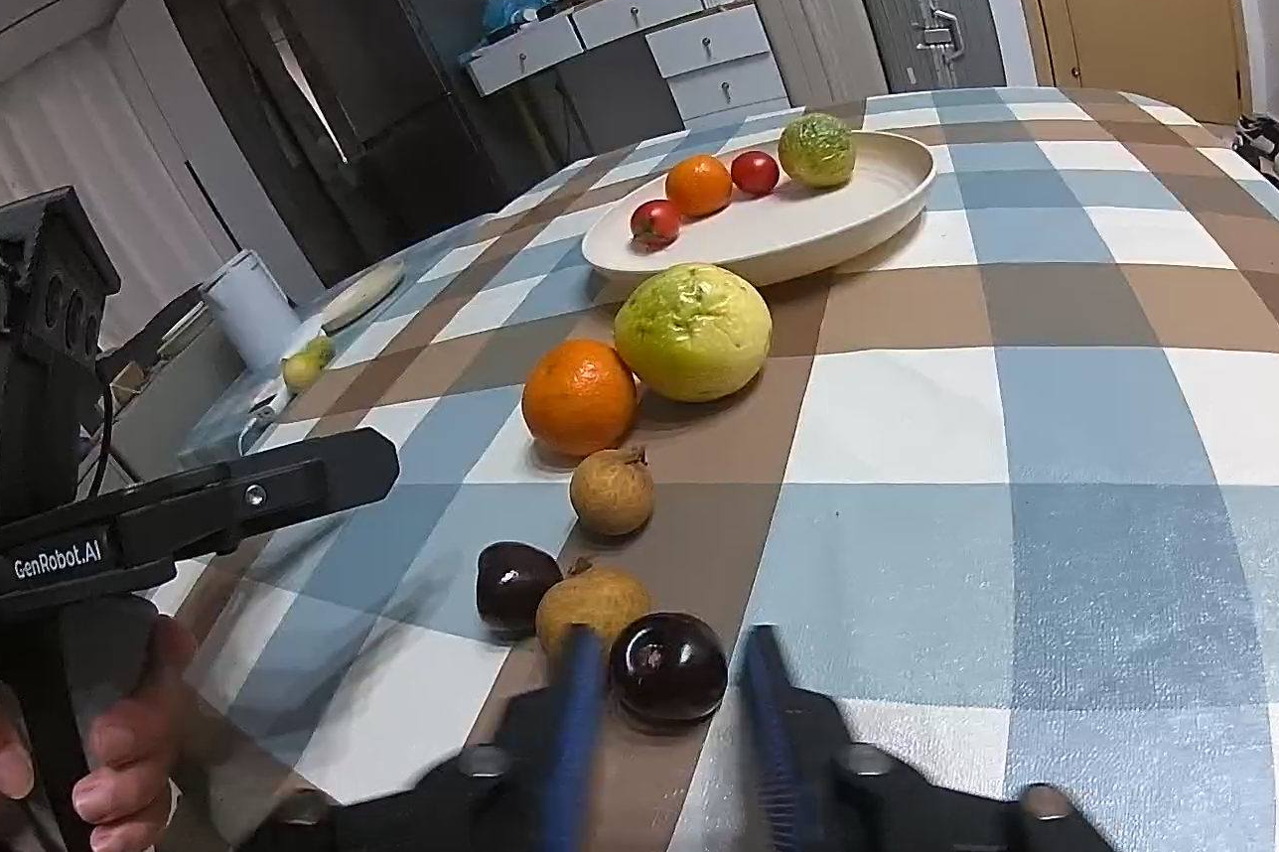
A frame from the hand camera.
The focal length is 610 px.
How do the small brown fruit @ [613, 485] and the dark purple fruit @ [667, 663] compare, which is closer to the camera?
the dark purple fruit
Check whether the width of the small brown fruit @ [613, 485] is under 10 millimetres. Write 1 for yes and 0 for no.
0
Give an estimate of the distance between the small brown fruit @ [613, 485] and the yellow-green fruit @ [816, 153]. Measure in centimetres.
approximately 24.7 centimetres
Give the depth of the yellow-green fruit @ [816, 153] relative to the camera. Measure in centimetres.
approximately 29.5 centimetres
